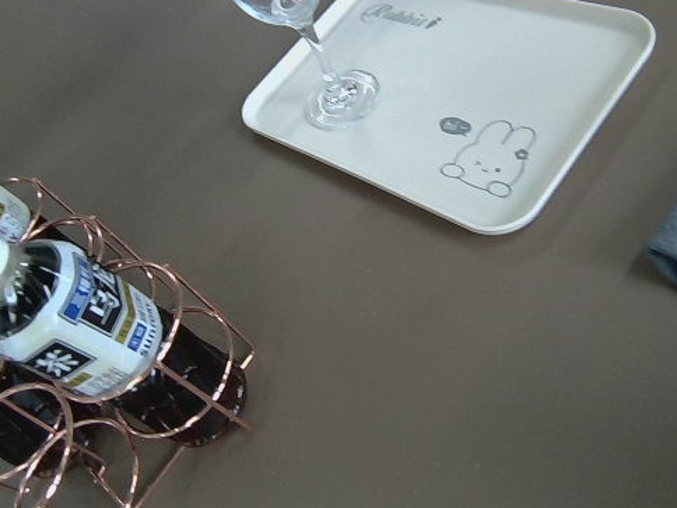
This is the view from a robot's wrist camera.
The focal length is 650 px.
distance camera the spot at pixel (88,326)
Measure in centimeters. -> 31.7 cm.
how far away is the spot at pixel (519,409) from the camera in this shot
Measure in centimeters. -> It's roughly 37.4 cm from the lens.
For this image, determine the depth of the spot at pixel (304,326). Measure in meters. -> 0.461 m.
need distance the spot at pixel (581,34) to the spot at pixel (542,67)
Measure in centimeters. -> Somewhere around 4.3 cm.
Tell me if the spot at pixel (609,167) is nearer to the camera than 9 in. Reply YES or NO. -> NO.
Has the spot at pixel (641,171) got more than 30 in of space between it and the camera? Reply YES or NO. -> NO.
